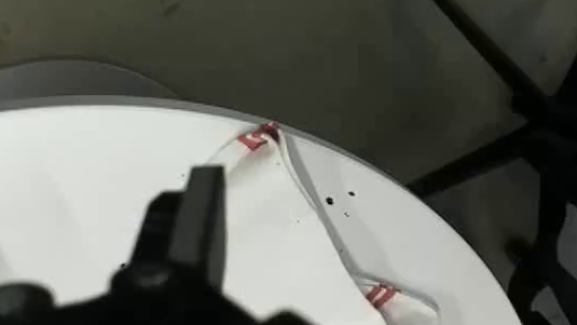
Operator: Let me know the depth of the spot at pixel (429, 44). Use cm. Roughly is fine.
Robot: About 142 cm
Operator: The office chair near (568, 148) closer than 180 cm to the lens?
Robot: Yes
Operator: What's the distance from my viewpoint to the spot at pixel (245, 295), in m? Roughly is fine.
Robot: About 0.61 m
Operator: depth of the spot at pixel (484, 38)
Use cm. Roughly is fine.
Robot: About 129 cm
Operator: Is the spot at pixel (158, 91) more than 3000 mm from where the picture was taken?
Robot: No
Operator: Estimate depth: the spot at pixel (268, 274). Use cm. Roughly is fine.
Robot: About 60 cm
